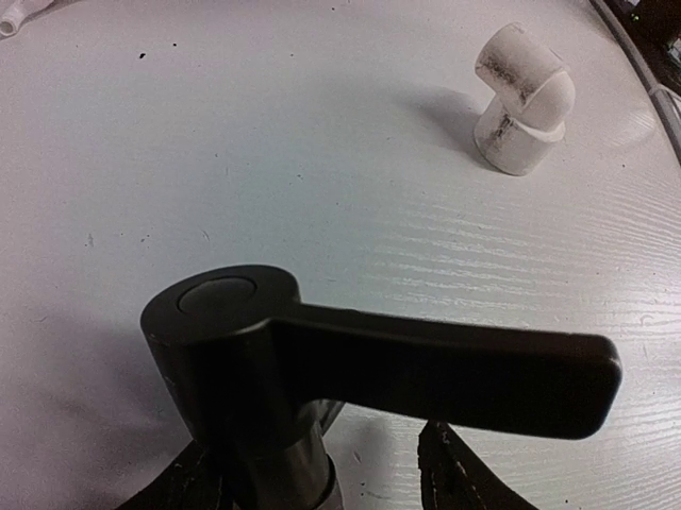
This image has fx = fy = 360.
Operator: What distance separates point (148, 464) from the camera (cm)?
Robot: About 9.8 cm.
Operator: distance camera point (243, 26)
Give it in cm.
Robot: About 18.0 cm.
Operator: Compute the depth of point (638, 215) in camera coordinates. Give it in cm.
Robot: About 16.4 cm.
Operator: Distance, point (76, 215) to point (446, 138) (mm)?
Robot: About 171 mm.
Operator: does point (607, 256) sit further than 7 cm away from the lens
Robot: Yes.
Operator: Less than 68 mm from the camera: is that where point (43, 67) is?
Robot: No.
